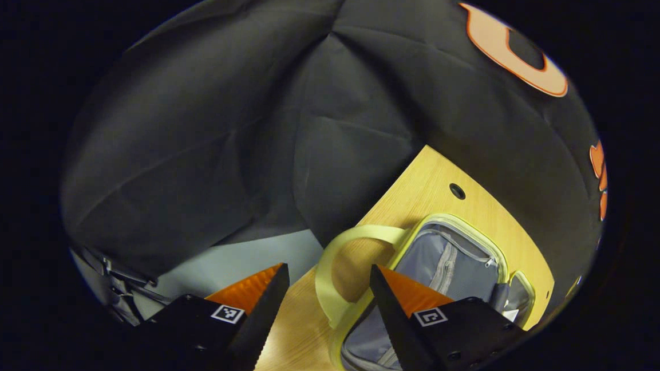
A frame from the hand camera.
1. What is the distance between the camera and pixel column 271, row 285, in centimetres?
9.9 cm
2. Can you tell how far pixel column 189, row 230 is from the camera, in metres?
0.516 m
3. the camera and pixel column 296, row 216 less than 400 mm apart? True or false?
false
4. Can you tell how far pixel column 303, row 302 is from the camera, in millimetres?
184 mm
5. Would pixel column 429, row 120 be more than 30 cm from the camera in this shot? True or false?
true
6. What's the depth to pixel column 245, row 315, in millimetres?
60 mm
